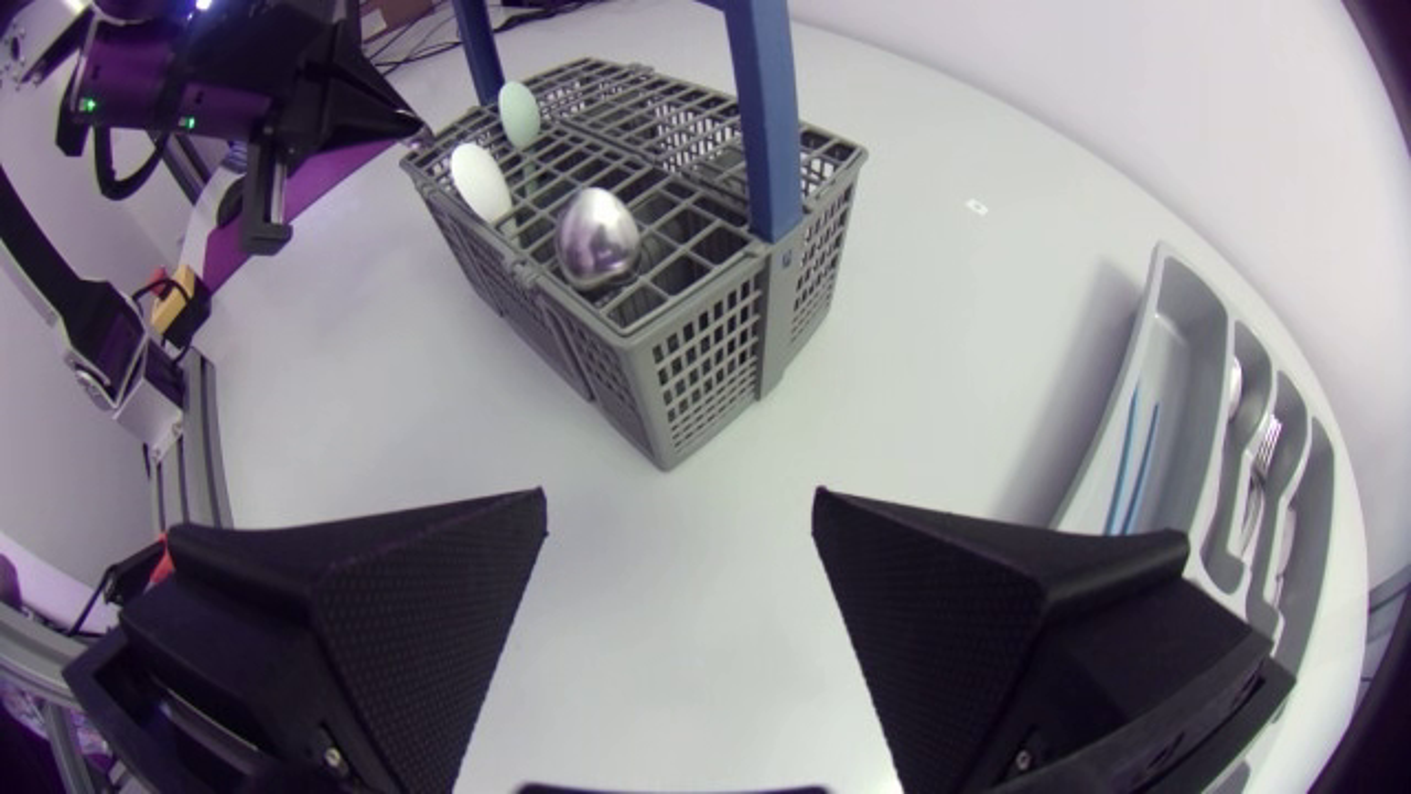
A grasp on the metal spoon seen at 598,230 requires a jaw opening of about 2.7 cm.
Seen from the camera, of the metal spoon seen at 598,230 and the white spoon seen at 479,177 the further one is the white spoon.
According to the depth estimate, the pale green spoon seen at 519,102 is 21.2 cm from the camera.
